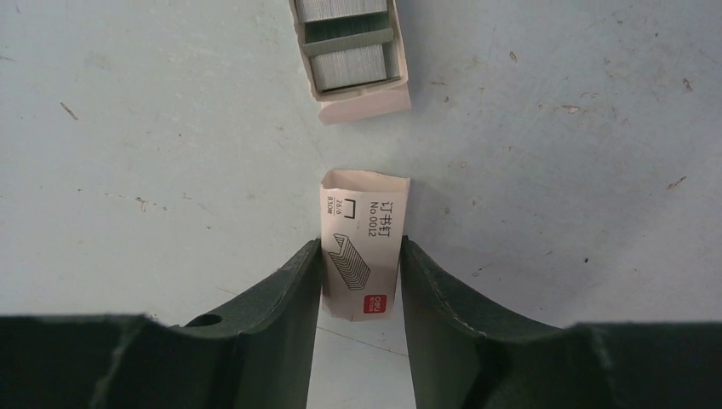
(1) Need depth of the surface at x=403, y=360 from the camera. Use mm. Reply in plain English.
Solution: The camera is separated from the surface at x=403, y=360 by 178 millimetres.
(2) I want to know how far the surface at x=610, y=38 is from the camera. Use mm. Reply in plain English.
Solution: Measured from the camera, the surface at x=610, y=38 is 120 millimetres away.
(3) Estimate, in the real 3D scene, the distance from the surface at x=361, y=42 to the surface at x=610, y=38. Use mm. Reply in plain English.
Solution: The distance of the surface at x=361, y=42 from the surface at x=610, y=38 is about 83 millimetres.
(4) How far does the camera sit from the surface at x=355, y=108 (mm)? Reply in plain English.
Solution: The photo places the surface at x=355, y=108 at a depth of 117 millimetres.
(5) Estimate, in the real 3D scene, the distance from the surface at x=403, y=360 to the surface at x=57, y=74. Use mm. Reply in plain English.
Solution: Measured point to point, the surface at x=403, y=360 and the surface at x=57, y=74 are 181 millimetres apart.
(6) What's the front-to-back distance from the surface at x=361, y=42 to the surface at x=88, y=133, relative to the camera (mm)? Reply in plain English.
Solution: The range offset of the surface at x=88, y=133 beyond the surface at x=361, y=42 is 22 millimetres.
